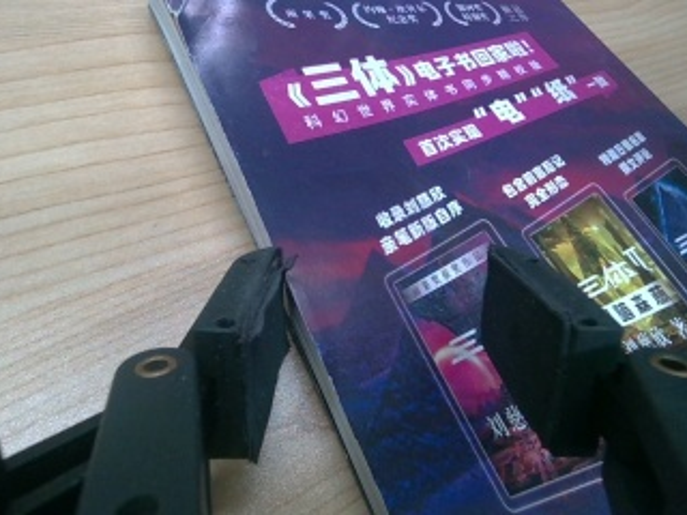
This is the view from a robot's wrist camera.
**Question:** What's the depth to the spot at (91, 140)?
**Answer:** 12.6 cm

**Question:** Given the spot at (449, 316) and the spot at (144, 26), return the one farther from the camera.
**Answer:** The spot at (144, 26)

**Question:** How far from the magazine at (441, 162) is the spot at (125, 449)?
**Answer:** 11.8 cm

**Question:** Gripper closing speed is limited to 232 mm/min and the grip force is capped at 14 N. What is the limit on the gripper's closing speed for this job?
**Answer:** The closing speed is limited to 232 mm/min.

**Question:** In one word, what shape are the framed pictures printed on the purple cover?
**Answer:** Rectangular

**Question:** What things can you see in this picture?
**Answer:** A printed magazine or book, a table, and black gripper fingers.

**Question:** Does the magazine at (441, 162) lie farther from the camera than the spot at (125, 449)?
**Answer:** Yes

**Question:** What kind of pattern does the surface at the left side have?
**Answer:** It has a pale wood grain with fine streaks running across it.

